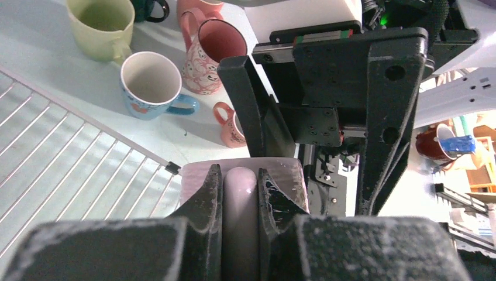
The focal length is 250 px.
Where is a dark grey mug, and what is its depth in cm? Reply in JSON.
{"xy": [145, 11], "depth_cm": 44.9}
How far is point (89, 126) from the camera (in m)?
0.389
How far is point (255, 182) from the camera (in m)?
0.112
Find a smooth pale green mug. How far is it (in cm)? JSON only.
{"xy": [102, 17], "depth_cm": 40.5}
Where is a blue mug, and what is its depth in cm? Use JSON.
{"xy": [150, 74], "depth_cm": 40.0}
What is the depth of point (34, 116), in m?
0.360
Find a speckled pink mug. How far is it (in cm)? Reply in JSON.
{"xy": [217, 43], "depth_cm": 44.8}
